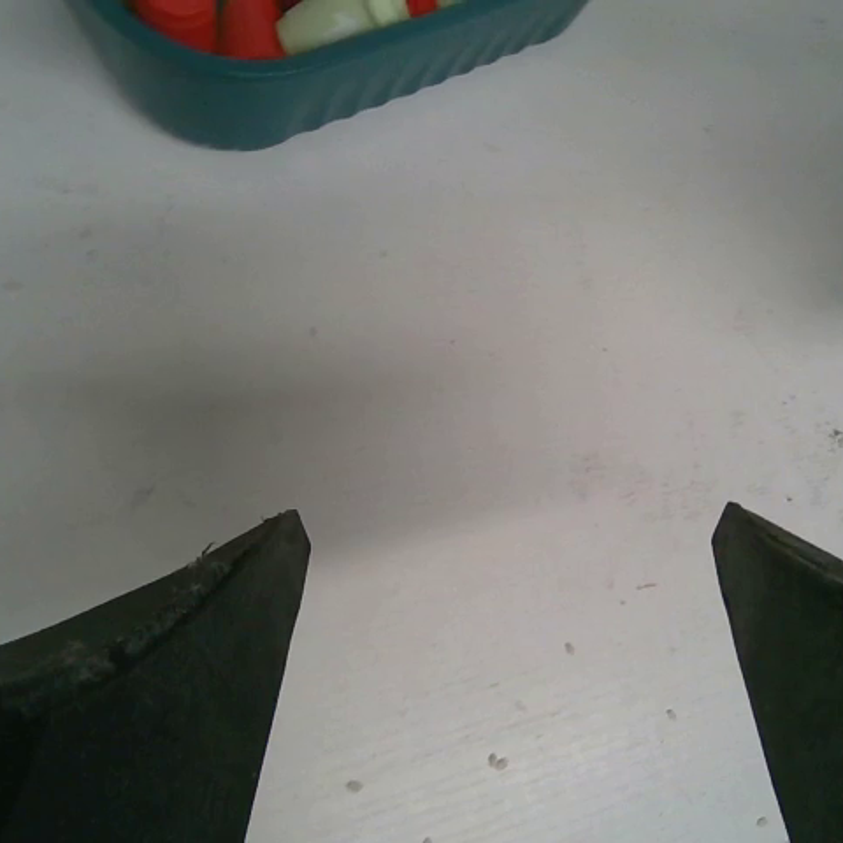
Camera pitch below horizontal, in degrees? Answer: 69
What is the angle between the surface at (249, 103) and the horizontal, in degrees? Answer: 79
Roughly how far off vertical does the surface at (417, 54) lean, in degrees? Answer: 9
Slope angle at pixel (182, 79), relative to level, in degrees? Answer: 78
